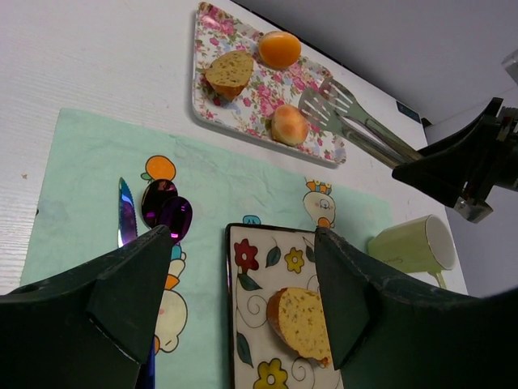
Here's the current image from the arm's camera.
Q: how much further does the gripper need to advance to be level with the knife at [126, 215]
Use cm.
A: That'd be 11.1 centimeters.
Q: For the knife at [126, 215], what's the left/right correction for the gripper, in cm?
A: 12.6 centimeters to the left to line up with the knife at [126, 215].
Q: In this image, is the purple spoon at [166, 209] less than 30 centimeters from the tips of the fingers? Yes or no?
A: yes
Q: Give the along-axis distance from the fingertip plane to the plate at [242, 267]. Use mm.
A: That'd be 91 millimeters.
